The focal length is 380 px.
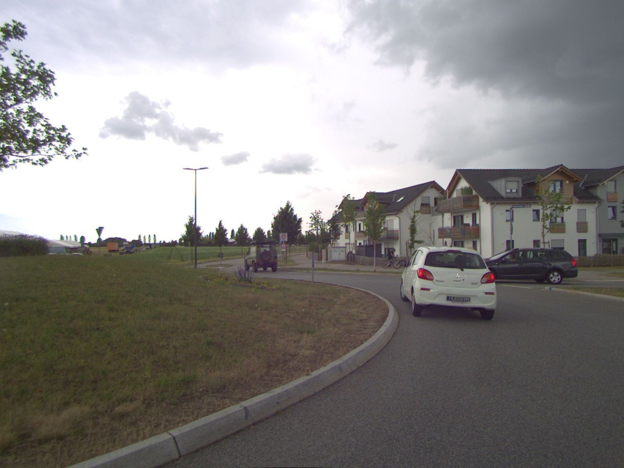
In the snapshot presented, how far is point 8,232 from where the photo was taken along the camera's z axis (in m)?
10.3

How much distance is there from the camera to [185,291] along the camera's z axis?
7.23m

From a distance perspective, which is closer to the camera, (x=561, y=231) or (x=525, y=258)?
(x=525, y=258)

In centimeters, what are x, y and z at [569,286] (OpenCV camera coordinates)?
(874, 171, 1351)

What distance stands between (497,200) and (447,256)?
3489 centimetres

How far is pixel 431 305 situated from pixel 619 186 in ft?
140

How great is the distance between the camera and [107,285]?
6.71m

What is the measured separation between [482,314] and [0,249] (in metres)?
11.4

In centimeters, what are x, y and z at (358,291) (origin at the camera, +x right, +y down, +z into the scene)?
(132, 159, 1102)

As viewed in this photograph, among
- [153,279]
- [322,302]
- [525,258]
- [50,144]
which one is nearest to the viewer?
[153,279]

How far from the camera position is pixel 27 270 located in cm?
677

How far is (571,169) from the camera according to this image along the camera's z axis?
128 ft

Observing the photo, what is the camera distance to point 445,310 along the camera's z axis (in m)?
7.79

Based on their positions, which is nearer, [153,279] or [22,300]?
[22,300]

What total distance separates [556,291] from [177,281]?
11.4 meters

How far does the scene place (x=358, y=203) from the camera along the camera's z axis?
190ft

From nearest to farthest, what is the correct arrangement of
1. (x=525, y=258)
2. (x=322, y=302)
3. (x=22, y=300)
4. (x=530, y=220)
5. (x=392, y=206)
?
(x=22, y=300), (x=322, y=302), (x=525, y=258), (x=530, y=220), (x=392, y=206)

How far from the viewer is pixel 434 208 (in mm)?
50945

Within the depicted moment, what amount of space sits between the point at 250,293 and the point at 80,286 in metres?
3.18

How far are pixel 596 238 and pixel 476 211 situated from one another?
470 inches

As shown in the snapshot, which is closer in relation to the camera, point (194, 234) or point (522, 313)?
point (522, 313)

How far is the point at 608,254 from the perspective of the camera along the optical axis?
35.9 m

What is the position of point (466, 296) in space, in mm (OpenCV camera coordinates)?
(2924, 1142, 7457)
